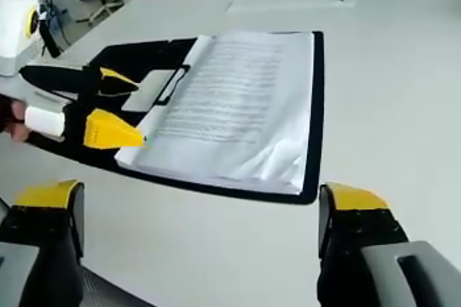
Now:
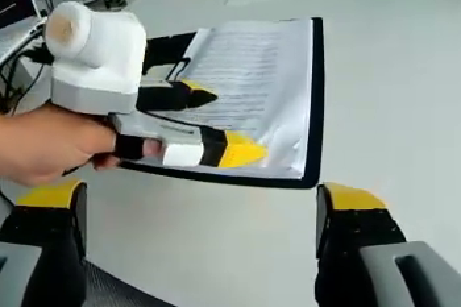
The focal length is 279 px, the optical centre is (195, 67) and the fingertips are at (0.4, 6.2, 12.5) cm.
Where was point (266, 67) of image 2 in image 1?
[267, 80]
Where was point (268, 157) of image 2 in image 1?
[267, 171]
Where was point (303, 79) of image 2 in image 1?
[303, 93]
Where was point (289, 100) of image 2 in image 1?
[289, 114]
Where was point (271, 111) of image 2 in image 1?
[272, 124]
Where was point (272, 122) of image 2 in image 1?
[272, 135]
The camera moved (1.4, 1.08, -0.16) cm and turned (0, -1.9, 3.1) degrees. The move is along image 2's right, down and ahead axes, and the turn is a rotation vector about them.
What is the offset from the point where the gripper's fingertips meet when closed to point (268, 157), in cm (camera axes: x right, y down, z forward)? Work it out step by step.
In image 1: (267, 171)
Lens distortion: too large to triangulate
Estimated depth ≈ 23.7 cm
Right of the camera ≈ 6.5 cm
Down from the camera ≈ 8.1 cm
From the fingertips = (right, down, depth) - fingertips = (6.5, 8.1, 23.7) - (0.4, 6.2, 12.5) = (6.1, 1.9, 11.2) cm
Between the fingers? no
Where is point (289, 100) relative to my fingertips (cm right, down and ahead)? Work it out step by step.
In image 1: (289, 114)
Lens distortion: too large to triangulate
Estimated depth ≈ 29.0 cm
Right of the camera ≈ 10.2 cm
Down from the camera ≈ 3.6 cm
From the fingertips = (right, down, depth) - fingertips = (10.2, 3.6, 29.0) - (0.4, 6.2, 12.5) = (9.8, -2.6, 16.5) cm
Between the fingers? no
